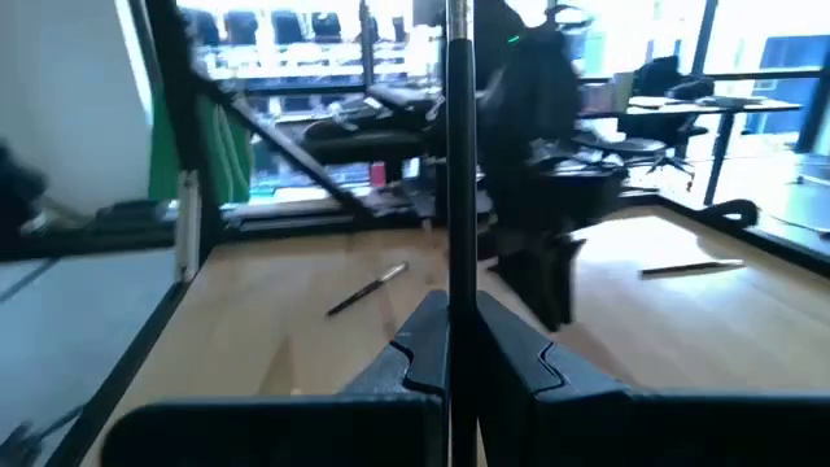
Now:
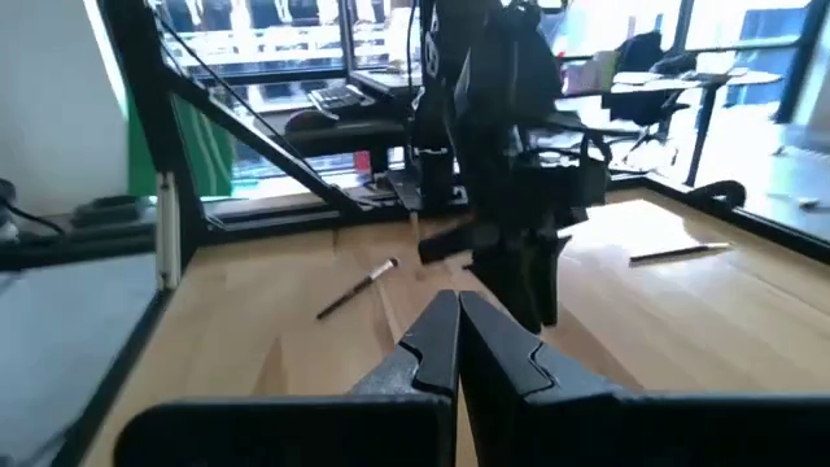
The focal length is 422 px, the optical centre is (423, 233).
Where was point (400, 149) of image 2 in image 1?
[415, 160]
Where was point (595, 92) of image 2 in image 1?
[611, 114]
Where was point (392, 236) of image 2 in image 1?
[404, 241]
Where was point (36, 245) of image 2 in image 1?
[63, 237]
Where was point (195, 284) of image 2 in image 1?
[210, 279]
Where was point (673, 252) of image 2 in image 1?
[684, 267]
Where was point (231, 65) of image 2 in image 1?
[253, 79]
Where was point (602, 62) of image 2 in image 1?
[619, 85]
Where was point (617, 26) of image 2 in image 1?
[636, 50]
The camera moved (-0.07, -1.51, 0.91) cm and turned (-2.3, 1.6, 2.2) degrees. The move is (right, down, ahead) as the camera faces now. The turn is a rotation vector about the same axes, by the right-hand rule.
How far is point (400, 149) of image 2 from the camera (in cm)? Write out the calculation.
Same point in image 1: (415, 160)
Lens distortion: small
Without the rotation = (415, 160) rotated by (2.3, -1.6, -2.2) degrees = (400, 143)
Parallax in y = 143 − 149 = -6 px, too small to triangulate
Estimated depth ≈ 100.7 cm
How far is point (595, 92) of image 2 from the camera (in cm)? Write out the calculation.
Same point in image 1: (611, 114)
Lens distortion: small
Without the rotation = (611, 114) rotated by (2.3, -1.6, -2.2) degrees = (594, 90)
Parallax in y = 90 − 92 = -2 px, too small to triangulate
Estimated depth ≈ 225.9 cm
